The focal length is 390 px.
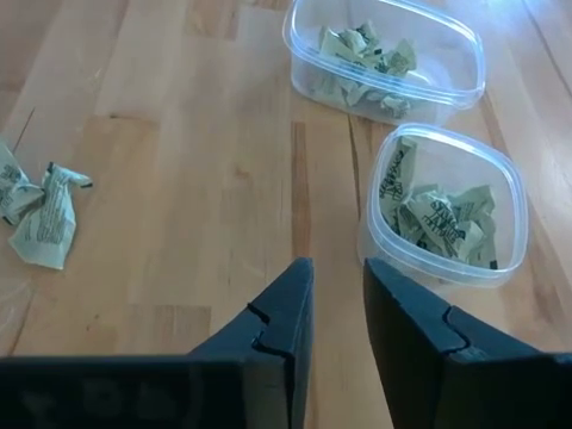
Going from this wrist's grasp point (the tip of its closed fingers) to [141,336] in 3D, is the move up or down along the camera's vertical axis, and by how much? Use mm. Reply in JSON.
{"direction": "down", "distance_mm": 43}

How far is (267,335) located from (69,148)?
0.749 ft

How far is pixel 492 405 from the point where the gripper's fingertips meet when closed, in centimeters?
6.2

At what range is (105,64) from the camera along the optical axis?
0.281 meters

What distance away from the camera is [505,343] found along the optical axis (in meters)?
0.061

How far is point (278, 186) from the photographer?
252 mm

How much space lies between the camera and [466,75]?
0.963 feet

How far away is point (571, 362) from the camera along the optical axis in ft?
0.116

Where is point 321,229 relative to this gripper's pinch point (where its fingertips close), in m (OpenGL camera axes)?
(0.004, 0.009, -0.133)

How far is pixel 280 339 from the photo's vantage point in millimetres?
63

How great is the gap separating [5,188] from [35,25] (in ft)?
0.480

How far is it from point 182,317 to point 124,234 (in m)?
0.059

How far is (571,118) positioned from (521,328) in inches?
8.57

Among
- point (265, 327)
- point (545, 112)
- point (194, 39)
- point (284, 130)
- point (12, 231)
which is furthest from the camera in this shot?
point (545, 112)

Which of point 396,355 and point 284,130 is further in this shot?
point 284,130

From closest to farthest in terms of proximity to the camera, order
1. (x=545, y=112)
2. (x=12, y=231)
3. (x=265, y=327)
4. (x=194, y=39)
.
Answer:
(x=265, y=327) → (x=12, y=231) → (x=194, y=39) → (x=545, y=112)

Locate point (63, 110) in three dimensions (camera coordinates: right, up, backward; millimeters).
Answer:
(-142, 67, -257)

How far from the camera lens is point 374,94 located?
266mm

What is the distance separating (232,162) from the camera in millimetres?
256

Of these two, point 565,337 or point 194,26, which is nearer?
point 565,337

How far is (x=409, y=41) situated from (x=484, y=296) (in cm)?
21.5

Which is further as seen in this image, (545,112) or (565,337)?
(545,112)

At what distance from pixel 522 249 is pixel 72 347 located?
0.739 ft

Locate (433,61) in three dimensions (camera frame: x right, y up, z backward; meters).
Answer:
(0.128, 0.133, -0.329)

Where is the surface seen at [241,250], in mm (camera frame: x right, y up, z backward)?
(-25, -21, -227)

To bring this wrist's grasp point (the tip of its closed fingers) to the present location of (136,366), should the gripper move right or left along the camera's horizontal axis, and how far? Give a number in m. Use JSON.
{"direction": "left", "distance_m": 0.031}

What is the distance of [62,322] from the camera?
196 millimetres
